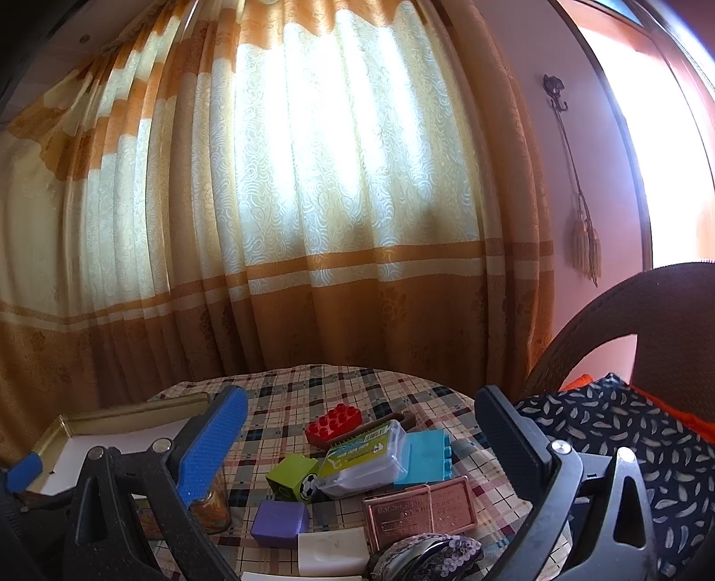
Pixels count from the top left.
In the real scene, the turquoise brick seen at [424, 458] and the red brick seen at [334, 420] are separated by 123 mm, point to point.
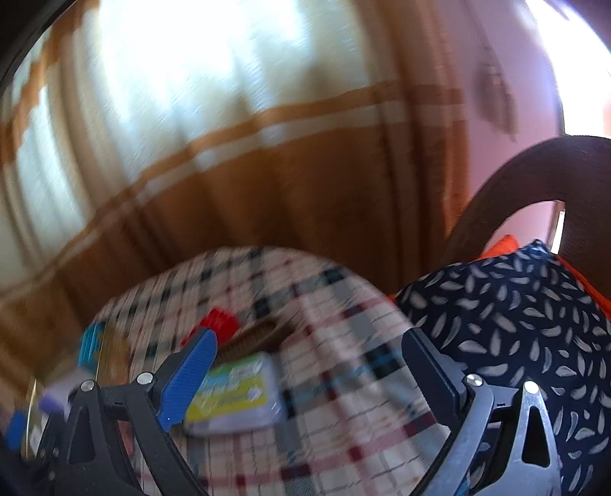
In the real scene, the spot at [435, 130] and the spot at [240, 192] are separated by 366 mm, point to point.
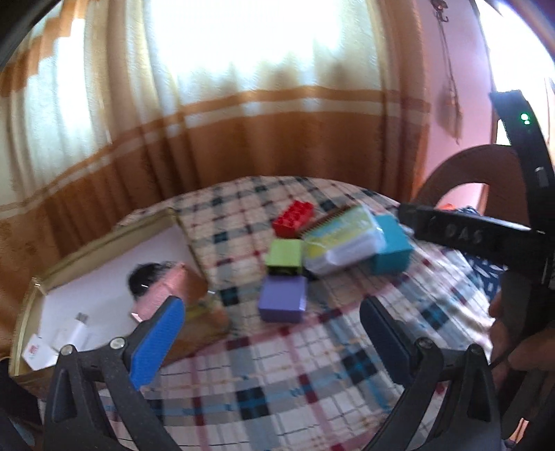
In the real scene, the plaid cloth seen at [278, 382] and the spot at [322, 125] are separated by 500 mm, point to point.
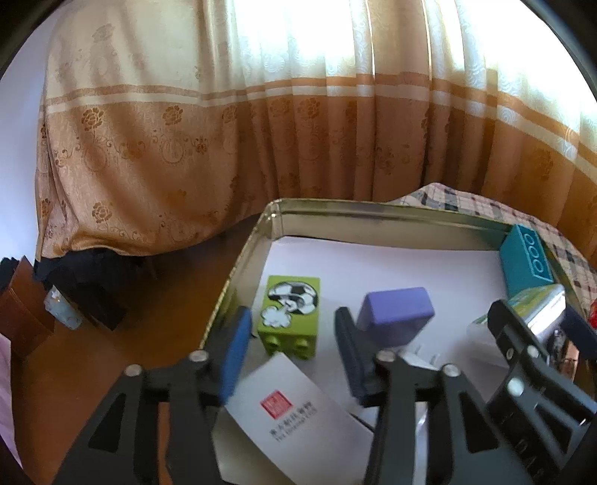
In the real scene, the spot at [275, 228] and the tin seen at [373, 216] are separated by 82 mm, point to point.
